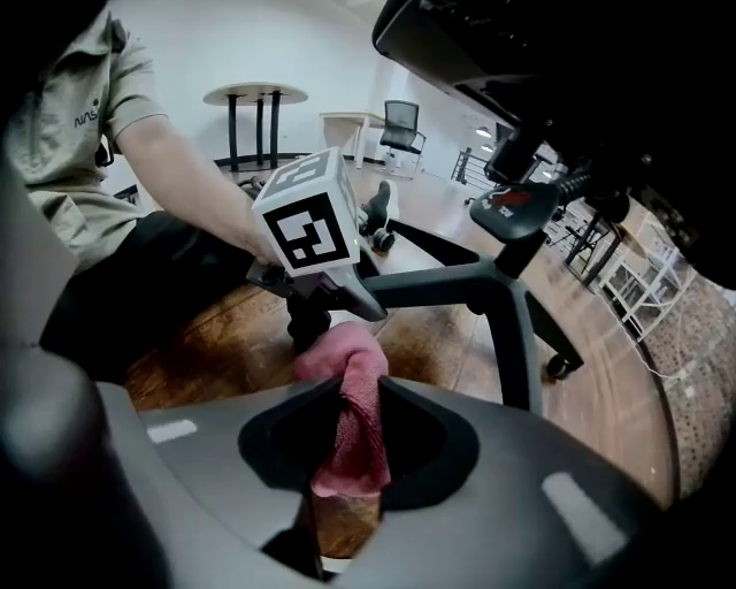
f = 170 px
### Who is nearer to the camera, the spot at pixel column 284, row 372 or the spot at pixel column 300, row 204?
the spot at pixel column 300, row 204

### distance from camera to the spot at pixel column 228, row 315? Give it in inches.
10.8 inches

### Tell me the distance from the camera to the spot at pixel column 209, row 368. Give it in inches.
8.0 inches

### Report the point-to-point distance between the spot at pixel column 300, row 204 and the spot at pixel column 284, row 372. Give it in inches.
9.3 inches

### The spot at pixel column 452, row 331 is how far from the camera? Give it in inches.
13.8 inches

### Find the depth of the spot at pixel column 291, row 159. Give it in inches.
78.1 inches

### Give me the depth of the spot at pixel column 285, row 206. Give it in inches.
4.0 inches

